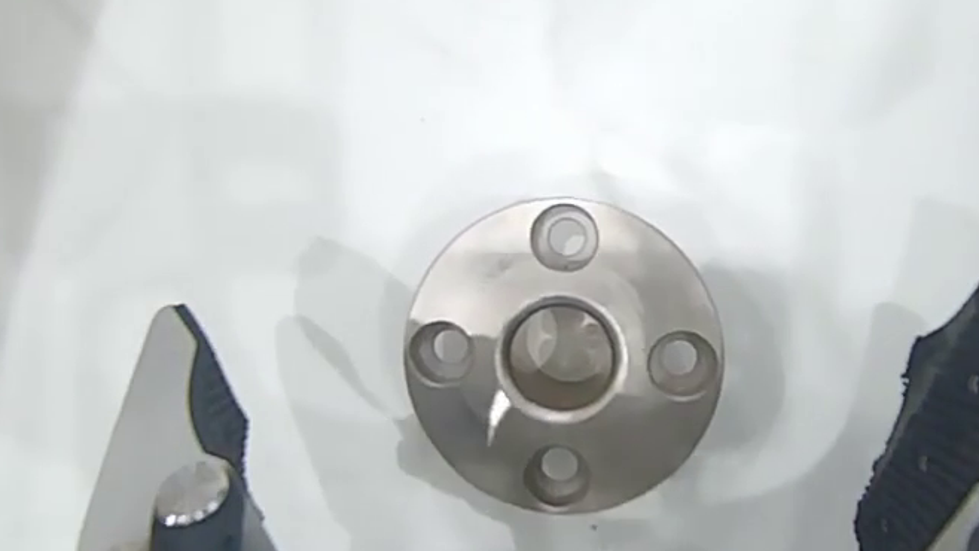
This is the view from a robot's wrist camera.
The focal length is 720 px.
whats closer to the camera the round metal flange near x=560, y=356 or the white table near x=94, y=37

The round metal flange

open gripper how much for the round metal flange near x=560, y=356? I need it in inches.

2.2in

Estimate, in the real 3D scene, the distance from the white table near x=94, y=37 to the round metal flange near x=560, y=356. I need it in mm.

124mm

